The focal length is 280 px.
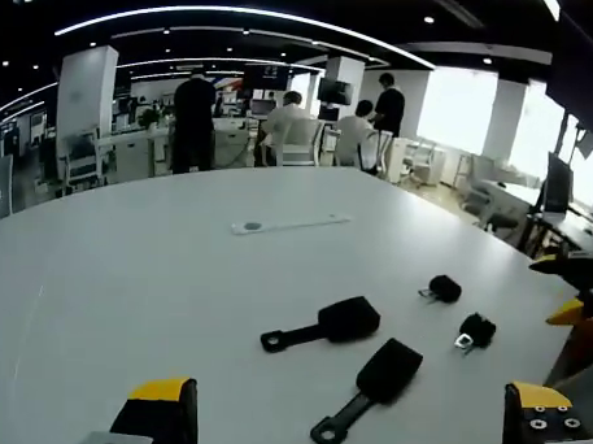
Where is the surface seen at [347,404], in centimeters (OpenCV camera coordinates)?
(4.5, 18.8, 23.5)

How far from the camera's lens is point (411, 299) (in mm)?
407

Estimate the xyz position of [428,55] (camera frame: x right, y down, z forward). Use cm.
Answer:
(244.4, -349.8, 435.8)

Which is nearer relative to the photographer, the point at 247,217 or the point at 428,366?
the point at 428,366

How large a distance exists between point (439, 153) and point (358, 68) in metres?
2.75

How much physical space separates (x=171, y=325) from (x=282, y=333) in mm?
155

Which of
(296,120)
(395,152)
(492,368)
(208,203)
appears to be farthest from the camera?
(395,152)

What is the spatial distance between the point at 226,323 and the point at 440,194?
391.6 centimetres

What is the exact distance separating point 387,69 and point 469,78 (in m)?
2.06

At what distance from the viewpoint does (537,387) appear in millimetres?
62

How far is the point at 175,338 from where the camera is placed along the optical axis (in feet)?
1.02

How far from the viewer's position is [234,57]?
17.586 ft

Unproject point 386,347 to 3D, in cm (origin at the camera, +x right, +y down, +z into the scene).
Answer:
(10.0, 14.4, 28.0)

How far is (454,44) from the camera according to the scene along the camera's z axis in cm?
325.7

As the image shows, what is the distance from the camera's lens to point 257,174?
3.406 ft

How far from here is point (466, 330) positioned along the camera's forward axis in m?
0.32

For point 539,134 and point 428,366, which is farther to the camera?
point 539,134

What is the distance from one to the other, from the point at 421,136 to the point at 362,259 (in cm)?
520.4

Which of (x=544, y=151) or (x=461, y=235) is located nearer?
(x=461, y=235)

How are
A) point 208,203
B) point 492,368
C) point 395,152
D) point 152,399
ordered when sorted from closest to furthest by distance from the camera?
point 152,399 < point 492,368 < point 208,203 < point 395,152

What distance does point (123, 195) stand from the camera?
2.581 feet

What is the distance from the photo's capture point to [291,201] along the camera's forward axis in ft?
2.57

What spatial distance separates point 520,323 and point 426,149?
14.406ft
